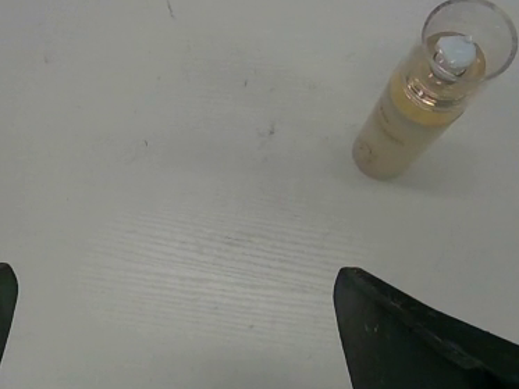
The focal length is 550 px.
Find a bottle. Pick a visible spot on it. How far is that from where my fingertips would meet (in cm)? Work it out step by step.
Where the fingertips would meet: pixel (174, 276), depth ≈ 14.9 cm
Bottle: pixel (409, 122), depth ≈ 29.0 cm
Ahead = object depth - fingertip depth = 29.0 - 14.9 = 14.1 cm
Right of the fingertips ≈ 12.0 cm
Down from the fingertips ≈ -6.6 cm
Total distance = √(ahead² + right² + down²) = √(14.1² + 12.0² + (-6.6)²) = 19.7 cm
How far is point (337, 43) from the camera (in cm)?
41.8
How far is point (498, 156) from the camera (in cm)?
38.7
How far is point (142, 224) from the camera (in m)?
0.403
